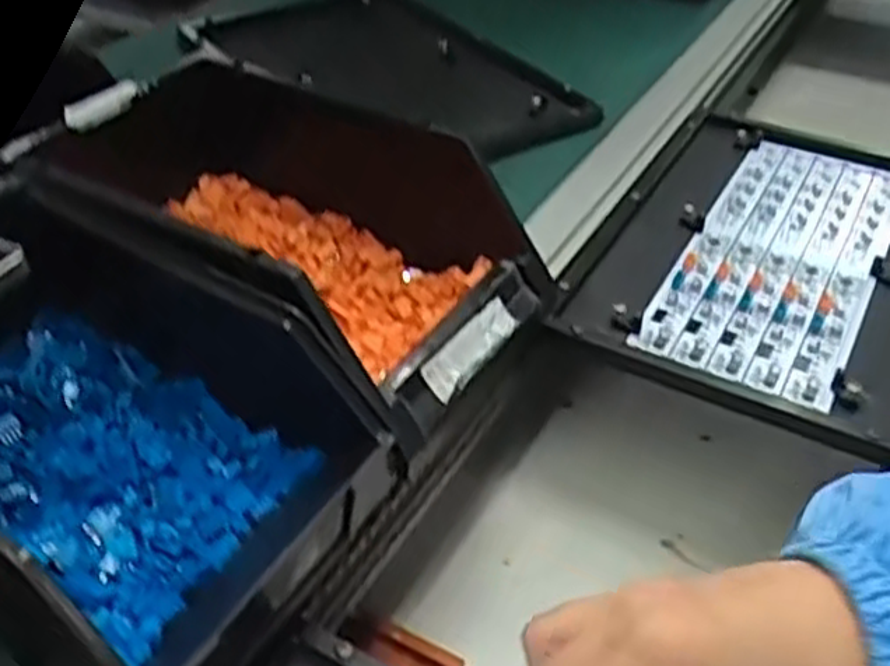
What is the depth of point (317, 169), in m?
0.470
